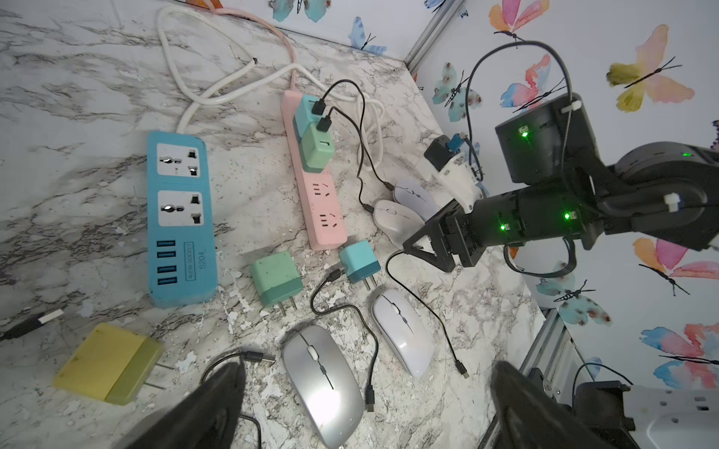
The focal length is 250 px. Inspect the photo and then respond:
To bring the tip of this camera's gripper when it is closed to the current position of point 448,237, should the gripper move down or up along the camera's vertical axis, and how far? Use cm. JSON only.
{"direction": "up", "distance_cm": 4.1}

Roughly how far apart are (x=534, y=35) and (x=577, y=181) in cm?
51.3

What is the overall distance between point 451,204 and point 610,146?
0.433 metres

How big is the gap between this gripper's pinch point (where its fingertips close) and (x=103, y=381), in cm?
19.9

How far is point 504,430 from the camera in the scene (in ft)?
0.282

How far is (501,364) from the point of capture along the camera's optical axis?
9.1cm

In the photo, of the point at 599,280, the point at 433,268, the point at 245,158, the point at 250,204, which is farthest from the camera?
the point at 599,280

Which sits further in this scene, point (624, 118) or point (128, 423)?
point (624, 118)

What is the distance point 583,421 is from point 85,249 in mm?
570

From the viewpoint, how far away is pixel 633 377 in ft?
1.797

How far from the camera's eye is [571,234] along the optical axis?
227 mm

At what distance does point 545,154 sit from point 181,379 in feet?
1.171

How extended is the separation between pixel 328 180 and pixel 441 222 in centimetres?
15.8

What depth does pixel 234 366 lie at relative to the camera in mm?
88

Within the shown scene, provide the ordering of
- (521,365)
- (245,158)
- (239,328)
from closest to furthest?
(239,328) → (245,158) → (521,365)

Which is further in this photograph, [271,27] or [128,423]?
[271,27]

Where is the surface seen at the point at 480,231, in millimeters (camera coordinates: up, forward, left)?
(-3, 285, -133)

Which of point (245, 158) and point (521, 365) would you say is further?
point (521, 365)

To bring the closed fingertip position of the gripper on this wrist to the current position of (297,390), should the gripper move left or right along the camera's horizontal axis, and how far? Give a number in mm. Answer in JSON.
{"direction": "left", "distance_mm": 63}

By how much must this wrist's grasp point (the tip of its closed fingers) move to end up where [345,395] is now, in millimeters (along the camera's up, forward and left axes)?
(-109, 161, 18)

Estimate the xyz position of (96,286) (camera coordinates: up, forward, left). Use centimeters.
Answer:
(-4.4, 20.6, 21.9)

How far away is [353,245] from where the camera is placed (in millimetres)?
333

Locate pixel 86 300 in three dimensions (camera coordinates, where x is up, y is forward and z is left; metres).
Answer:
(-0.053, 0.200, 0.220)

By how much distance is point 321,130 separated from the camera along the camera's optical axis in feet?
1.008

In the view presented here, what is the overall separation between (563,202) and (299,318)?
0.929 feet

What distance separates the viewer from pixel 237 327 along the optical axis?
24.8 cm

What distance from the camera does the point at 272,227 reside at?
0.307 meters
